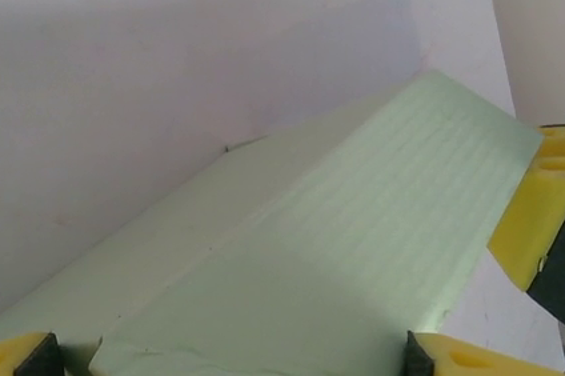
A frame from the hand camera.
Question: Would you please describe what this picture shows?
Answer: The picture shows a close view of a pale green, box-like object against a plain light surface, with yellow and black parts at the edges.

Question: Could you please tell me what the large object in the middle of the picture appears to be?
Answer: It appears to be a pale green box with flat, angled sides.

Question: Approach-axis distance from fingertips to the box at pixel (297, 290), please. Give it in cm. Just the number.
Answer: 1.2

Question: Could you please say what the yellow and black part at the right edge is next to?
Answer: Next to the pale green box

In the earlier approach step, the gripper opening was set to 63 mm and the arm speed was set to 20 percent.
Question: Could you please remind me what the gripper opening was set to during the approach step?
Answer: 63 mm

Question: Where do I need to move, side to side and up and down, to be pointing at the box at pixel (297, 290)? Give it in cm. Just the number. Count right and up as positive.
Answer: [+1.4, +0.7]

